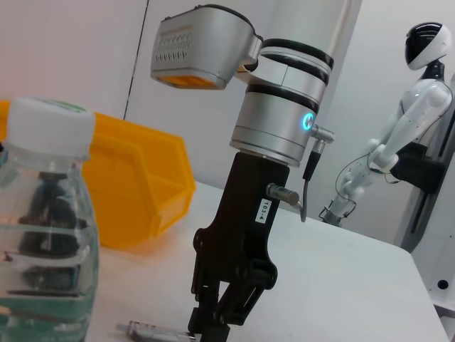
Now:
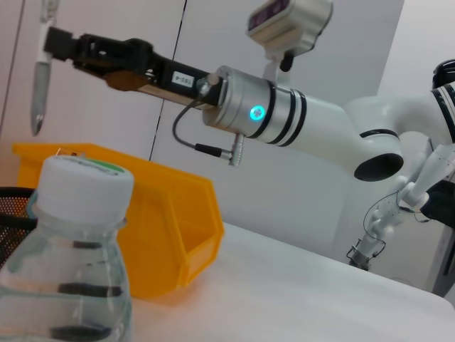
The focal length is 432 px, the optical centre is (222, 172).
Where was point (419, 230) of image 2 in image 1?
[389, 191]
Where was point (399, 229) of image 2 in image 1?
[369, 190]
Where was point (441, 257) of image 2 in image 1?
[409, 216]
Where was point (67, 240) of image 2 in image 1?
[34, 171]
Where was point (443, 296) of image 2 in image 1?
[410, 252]
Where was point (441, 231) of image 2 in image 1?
[410, 192]
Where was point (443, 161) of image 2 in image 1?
[412, 123]
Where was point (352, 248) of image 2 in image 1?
[325, 208]
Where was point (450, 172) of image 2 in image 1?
[419, 135]
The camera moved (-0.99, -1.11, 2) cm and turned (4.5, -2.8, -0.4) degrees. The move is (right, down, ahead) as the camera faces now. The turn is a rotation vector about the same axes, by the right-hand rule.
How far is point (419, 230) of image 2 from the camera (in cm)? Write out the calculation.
Match in image 1: (389, 191)
Lens distortion: small
Without the rotation = (389, 191) rotated by (-4.5, 2.8, 0.4) degrees = (415, 227)
Disparity in x = 415 - 419 = -4 px, too small to triangulate
Depth: about 216.9 cm
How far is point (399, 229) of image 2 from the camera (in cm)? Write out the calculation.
Match in image 1: (369, 190)
Lens distortion: small
Without the rotation = (369, 190) rotated by (-4.5, 2.8, 0.4) degrees = (394, 226)
Disparity in x = 394 - 399 = -5 px, too small to triangulate
Depth: about 222.1 cm
